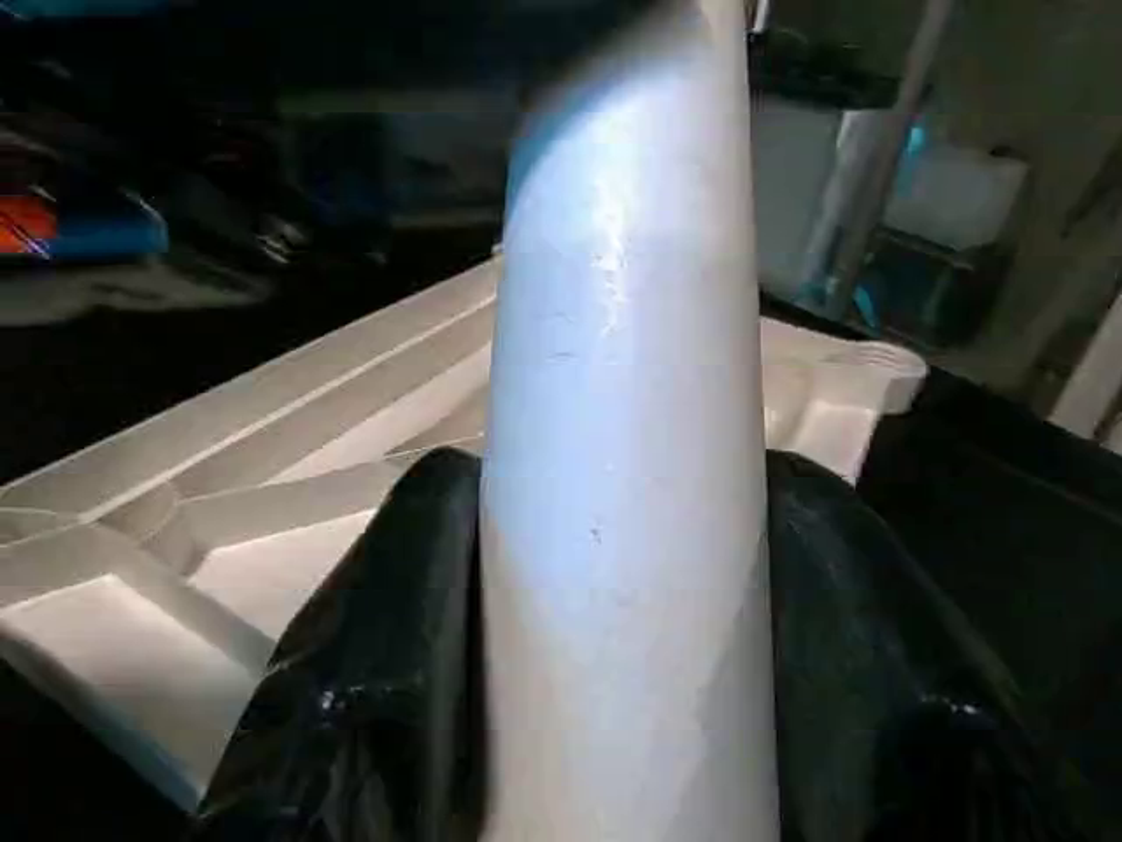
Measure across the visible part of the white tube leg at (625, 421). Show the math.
Real size ≈ 3.6 cm
Opposite edges: (490, 423), (762, 420)
Size in pixels = sqrt((762 - 490)^2 + (423 - 420)^2) = 272 px
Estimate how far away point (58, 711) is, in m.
0.257
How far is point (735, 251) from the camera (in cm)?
9.5
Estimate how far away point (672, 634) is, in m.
0.078
